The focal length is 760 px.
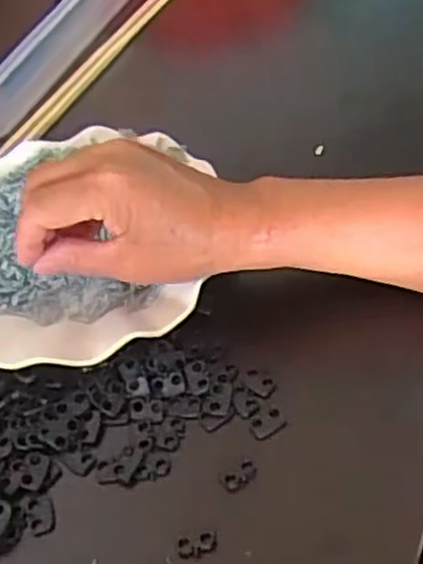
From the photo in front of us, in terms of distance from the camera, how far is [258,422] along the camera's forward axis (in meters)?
0.40

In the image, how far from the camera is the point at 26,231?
0.40m

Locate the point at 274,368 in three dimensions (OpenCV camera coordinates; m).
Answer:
(0.034, 0.047, 0.417)

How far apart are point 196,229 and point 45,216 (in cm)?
7.6

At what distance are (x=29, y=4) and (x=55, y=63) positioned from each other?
0.07m

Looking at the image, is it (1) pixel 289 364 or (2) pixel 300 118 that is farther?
(2) pixel 300 118

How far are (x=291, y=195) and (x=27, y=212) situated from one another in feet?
0.45

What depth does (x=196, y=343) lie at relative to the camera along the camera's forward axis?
1.422 feet

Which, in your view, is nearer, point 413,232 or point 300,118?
point 413,232

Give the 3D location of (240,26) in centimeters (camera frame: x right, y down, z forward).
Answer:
(2.6, -23.1, 68.0)

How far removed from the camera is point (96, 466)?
40.1cm

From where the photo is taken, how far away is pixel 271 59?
69.0cm

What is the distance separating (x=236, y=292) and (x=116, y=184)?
0.333 ft

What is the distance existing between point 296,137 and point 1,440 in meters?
0.44

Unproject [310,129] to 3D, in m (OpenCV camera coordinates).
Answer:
(0.096, -0.148, 0.726)

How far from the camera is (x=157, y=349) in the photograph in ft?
1.39

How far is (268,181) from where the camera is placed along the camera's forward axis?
0.42m

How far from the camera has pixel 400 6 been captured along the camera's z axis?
64.7 cm

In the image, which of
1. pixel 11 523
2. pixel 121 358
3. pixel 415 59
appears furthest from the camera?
pixel 415 59

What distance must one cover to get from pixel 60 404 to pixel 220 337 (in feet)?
0.30

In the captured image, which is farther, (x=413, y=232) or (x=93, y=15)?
(x=93, y=15)

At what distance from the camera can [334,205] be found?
401 millimetres

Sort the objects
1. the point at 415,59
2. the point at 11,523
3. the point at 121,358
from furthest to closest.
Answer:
the point at 415,59, the point at 121,358, the point at 11,523
